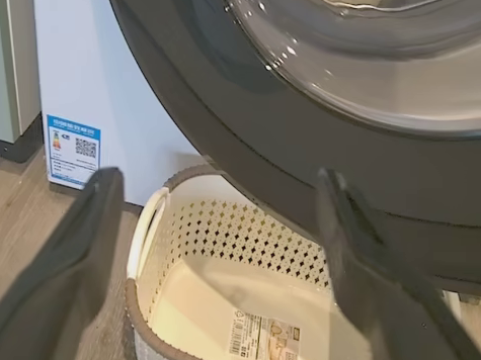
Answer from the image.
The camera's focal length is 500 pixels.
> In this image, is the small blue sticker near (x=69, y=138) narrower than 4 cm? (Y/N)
N
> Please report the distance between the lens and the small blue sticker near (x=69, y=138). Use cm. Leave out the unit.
60.7
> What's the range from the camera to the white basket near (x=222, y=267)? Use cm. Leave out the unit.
62.6
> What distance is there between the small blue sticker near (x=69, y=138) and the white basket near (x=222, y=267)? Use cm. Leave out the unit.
25.0
